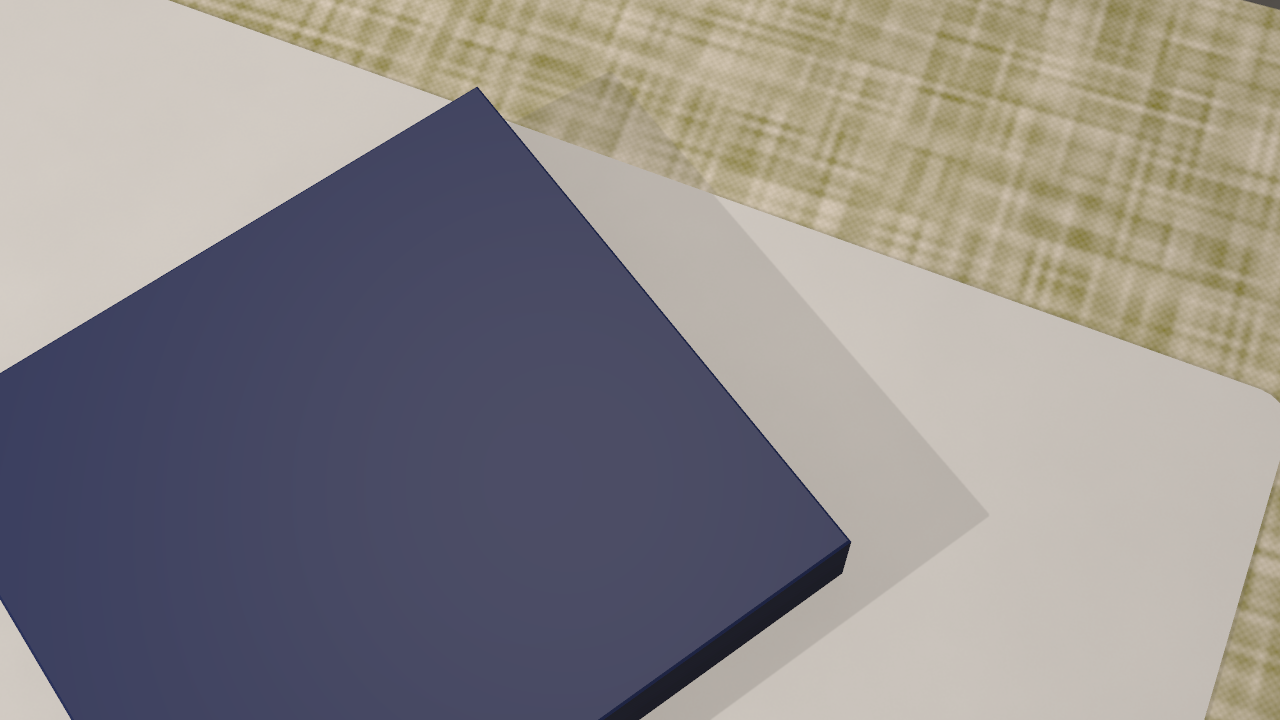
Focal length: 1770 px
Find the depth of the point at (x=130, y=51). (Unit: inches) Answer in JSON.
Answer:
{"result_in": 25.4}
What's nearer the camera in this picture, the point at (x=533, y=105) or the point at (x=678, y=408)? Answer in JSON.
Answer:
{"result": "point at (x=678, y=408)"}
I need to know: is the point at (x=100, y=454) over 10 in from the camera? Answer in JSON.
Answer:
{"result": true}
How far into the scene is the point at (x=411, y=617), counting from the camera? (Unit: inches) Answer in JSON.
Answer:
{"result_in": 20.5}
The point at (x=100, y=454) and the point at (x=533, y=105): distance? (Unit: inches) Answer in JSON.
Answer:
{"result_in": 7.8}
